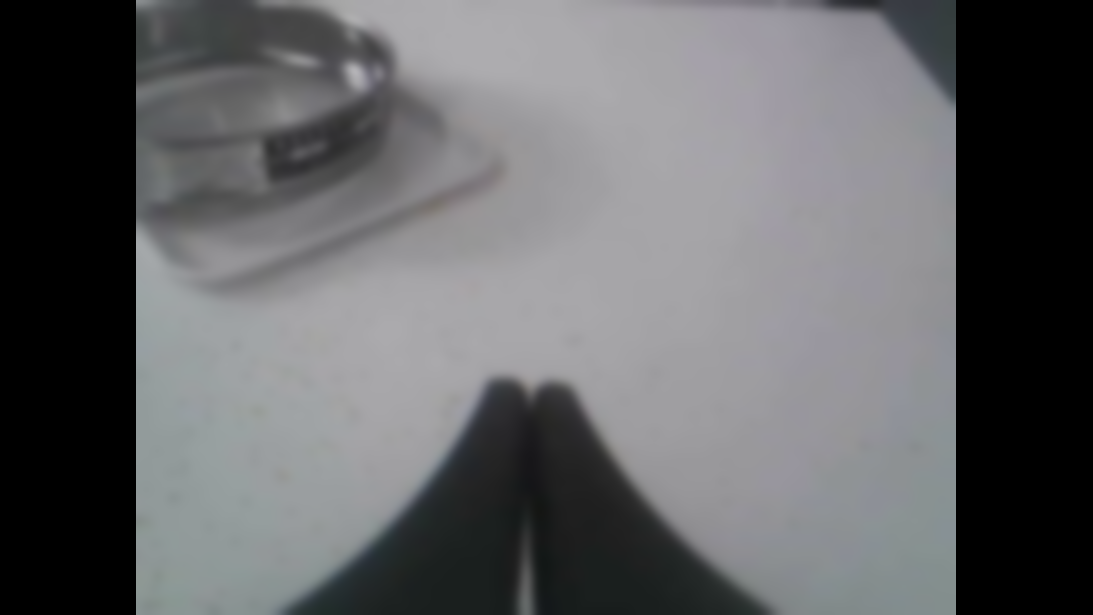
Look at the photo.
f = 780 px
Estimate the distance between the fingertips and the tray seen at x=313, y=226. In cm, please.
approximately 32.5 cm
